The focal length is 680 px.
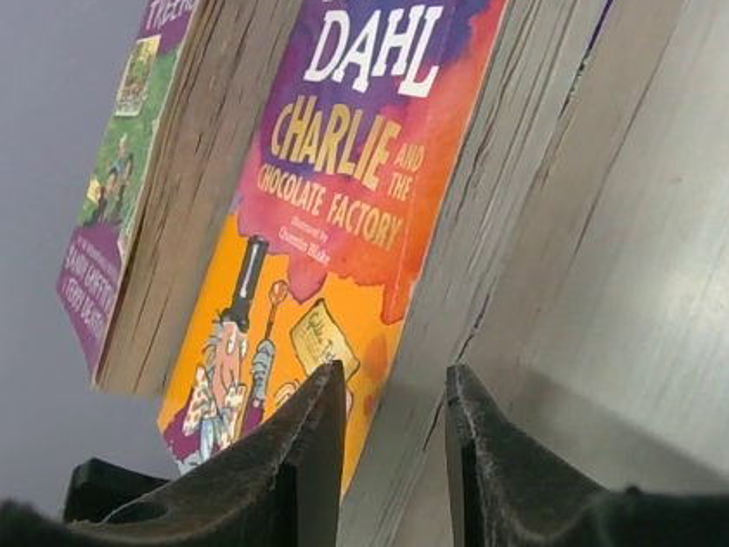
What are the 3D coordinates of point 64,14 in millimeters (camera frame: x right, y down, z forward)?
(-277, -240, 654)

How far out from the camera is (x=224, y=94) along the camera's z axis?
0.841 ft

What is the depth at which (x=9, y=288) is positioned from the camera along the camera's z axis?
2.332 feet

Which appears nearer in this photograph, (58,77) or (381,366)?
(381,366)

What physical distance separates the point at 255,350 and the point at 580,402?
0.100 m

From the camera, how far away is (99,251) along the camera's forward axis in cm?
31.2

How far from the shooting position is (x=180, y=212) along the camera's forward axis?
0.259m

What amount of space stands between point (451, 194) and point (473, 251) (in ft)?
0.051

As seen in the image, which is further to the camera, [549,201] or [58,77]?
[58,77]

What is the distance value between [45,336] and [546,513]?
76.8 centimetres

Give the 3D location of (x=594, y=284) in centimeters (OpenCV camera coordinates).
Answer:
(6.0, 0.3, 17.1)

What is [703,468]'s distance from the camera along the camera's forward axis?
0.139 meters

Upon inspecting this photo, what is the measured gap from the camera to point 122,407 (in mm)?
824

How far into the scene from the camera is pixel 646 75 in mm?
167

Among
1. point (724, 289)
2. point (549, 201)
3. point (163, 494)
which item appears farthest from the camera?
point (549, 201)

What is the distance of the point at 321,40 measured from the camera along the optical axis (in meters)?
0.226

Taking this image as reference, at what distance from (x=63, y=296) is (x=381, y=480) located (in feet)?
0.789

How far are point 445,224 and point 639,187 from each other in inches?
2.07

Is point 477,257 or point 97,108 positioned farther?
point 97,108

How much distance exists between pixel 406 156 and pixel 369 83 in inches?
1.34

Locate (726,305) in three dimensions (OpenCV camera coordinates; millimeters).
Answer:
(80, 7, 143)

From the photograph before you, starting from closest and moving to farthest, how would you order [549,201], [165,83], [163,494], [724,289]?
[163,494], [724,289], [549,201], [165,83]

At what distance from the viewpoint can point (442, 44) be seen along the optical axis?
168 mm
